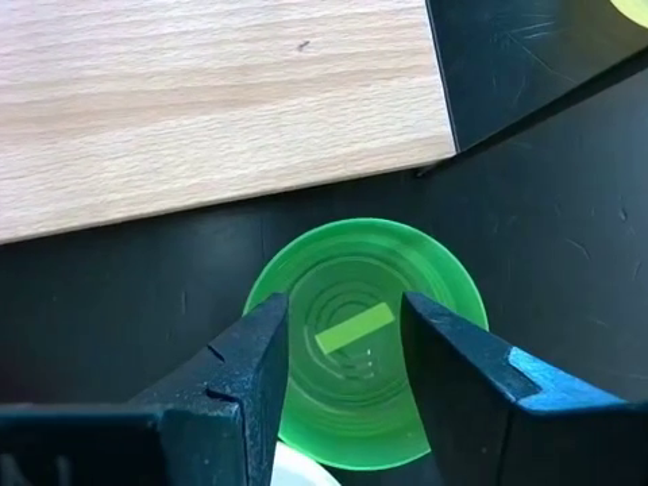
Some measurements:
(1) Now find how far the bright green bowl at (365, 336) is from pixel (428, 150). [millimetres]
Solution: ~105mm
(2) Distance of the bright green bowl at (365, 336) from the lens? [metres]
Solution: ~0.244m
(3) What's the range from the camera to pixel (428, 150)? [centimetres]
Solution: ~20.8cm
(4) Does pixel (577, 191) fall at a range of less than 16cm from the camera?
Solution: no
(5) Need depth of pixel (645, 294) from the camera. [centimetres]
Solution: ~26.1cm
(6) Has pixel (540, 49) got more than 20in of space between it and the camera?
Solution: no
